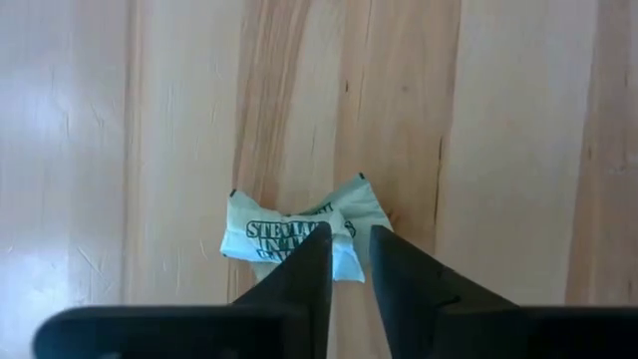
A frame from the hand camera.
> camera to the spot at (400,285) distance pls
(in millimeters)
74 mm.
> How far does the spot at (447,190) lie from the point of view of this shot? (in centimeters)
The camera is 12.1 cm from the spot at (447,190).
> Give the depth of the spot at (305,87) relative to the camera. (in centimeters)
Somewhere near 13.0 cm.
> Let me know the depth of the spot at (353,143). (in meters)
The spot at (353,143) sits about 0.127 m away.
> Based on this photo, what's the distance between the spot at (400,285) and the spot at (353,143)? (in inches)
It comes to 2.6 in.
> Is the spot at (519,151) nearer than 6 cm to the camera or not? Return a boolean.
false
